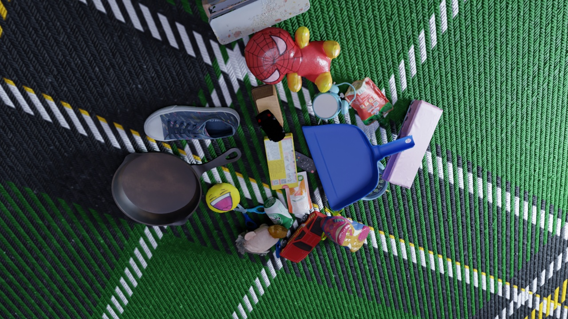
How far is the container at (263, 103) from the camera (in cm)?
100.8
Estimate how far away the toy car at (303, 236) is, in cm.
122.3
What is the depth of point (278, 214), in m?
1.143
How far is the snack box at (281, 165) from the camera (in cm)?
108.9
